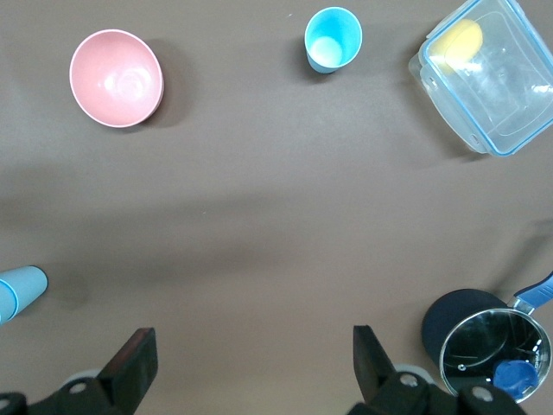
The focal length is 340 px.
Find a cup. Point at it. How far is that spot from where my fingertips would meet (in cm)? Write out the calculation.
Where the fingertips would meet: pixel (256, 330), depth ≈ 16.4 cm
Cup: pixel (333, 30), depth ≈ 49.4 cm
Ahead = object depth − fingertip depth = 49.4 − 16.4 = 33.0 cm
Right of the fingertips ≈ 9.2 cm
Down from the fingertips ≈ -32.5 cm
Distance = √(ahead² + right² + down²) = √(33.0² + 9.2² + (-32.5)²) = 47.2 cm
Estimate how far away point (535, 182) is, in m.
0.55
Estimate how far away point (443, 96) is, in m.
0.49
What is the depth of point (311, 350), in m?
0.61
